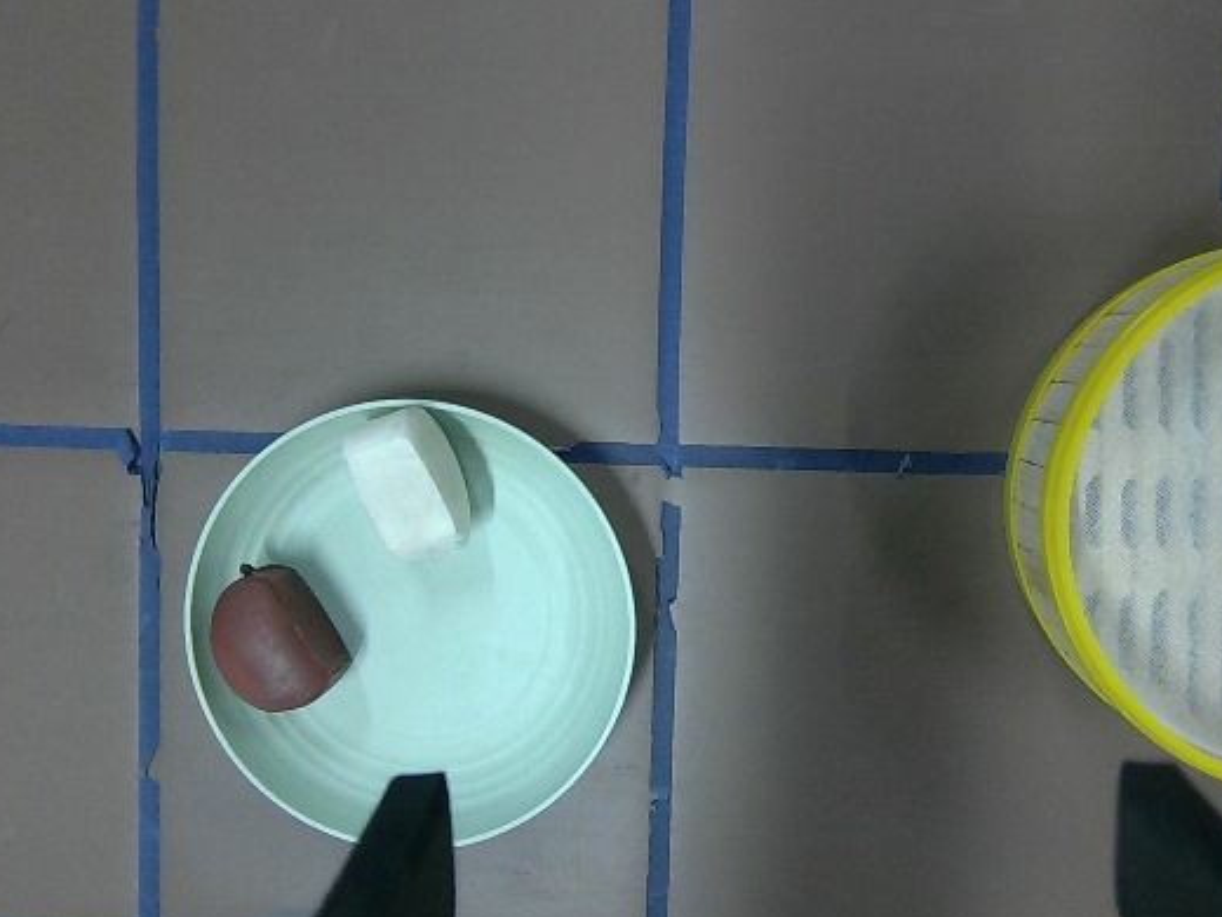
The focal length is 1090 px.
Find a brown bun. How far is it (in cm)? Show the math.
Pixel: (278, 638)
Opposite edges: (231, 584), (314, 701)
Size in the image = √((314 - 231)² + (701 - 584)²) = 143 px
True size ≈ 6.3 cm
Distance = focal length × true size / size in the image = 1090 × 6.3 / 143 = 48.0 cm
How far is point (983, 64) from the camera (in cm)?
48.0
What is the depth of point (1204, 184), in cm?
48.1
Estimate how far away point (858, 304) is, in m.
0.488
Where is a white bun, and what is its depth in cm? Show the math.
Pixel: (410, 478)
Opposite edges: (379, 418), (444, 549)
Size in the image = √((444 - 379)² + (549 - 418)²) = 146 px
True size ≈ 6.4 cm
Distance = focal length × true size / size in the image = 1090 × 6.4 / 146 = 47.8 cm
